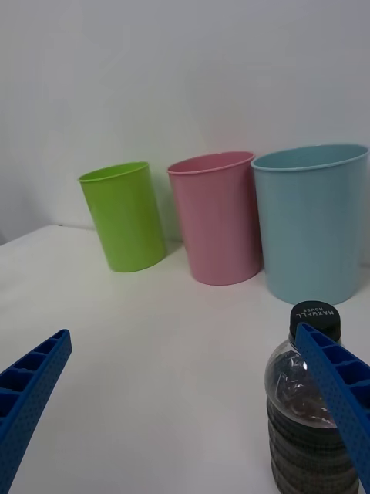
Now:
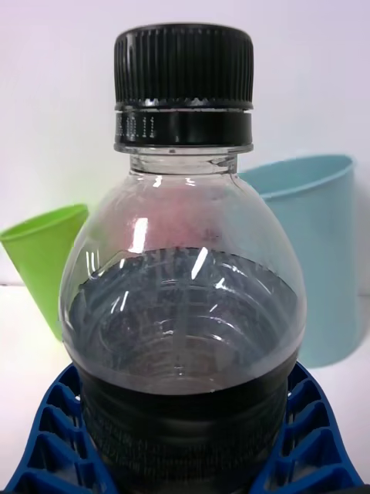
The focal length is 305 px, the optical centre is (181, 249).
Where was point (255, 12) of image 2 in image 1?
[315, 16]
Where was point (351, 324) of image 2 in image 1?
[346, 276]
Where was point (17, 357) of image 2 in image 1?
[77, 276]
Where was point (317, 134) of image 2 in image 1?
[349, 125]
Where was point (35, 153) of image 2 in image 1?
[109, 111]
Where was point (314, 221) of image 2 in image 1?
[328, 190]
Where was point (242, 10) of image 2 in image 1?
[305, 13]
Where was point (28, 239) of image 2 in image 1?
[103, 181]
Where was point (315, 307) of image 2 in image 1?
[319, 256]
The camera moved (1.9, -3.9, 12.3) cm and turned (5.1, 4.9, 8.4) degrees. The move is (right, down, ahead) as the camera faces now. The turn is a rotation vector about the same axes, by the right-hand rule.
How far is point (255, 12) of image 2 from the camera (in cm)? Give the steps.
Match in image 1: (315, 16)
Lens distortion: too large to triangulate
Estimated depth ~ 35.7 cm
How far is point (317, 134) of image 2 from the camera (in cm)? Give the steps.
Match in image 1: (349, 125)
Lens distortion: small
With the camera's turn undone = (349, 125) rotated by (-5.1, -4.9, -8.4) degrees = (295, 140)
Parallax in x = 295 - 317 = -22 px
Pixels from centre = 295 - 181 = 114 px
Depth = (focal length * move right - pixels from centre * move ahead) / parallax = (305 * 1.9 - 114 * 12.3) / (-22) = (579.5 - 1402.2) / (-22) = -822.7 / (-22) = 37.4 cm
